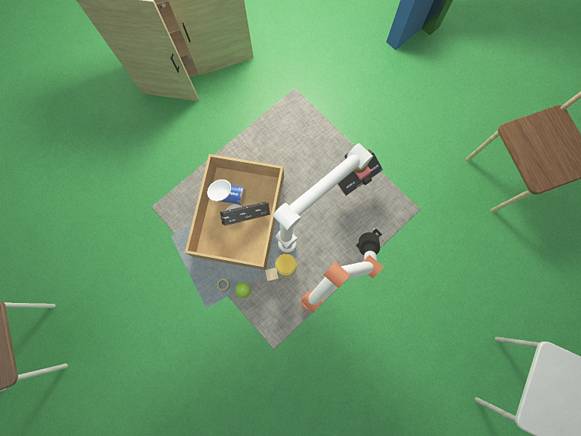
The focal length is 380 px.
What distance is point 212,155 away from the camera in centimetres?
151.0

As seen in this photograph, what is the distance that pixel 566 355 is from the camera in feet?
6.158

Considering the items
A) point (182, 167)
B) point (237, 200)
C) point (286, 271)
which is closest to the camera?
point (286, 271)

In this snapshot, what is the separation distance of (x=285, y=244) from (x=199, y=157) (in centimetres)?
150.7

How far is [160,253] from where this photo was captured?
2485mm

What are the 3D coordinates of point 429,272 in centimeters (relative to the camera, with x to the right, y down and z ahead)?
(88.9, 34.6, 243.5)

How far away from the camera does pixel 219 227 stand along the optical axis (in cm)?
156.1

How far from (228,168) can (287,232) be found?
53.8 cm

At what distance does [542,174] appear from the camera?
209.6cm

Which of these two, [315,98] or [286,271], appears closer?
[286,271]

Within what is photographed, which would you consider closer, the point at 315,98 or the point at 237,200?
the point at 237,200

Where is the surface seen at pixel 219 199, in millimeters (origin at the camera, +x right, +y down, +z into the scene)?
(-277, -72, 1491)

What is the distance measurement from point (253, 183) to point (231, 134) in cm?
118.5

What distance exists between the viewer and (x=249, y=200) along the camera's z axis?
1587mm

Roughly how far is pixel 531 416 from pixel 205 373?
1737mm

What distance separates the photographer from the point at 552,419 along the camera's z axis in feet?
5.944

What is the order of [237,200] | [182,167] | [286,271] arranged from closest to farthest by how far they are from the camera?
1. [286,271]
2. [237,200]
3. [182,167]

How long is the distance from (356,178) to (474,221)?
1.413 meters

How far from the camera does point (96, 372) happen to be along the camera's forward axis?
7.613 feet

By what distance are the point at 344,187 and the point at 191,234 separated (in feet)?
2.017

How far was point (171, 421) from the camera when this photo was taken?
225.2 cm

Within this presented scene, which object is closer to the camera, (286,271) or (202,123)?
(286,271)

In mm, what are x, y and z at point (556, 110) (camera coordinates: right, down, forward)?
(1526, -618, 2184)
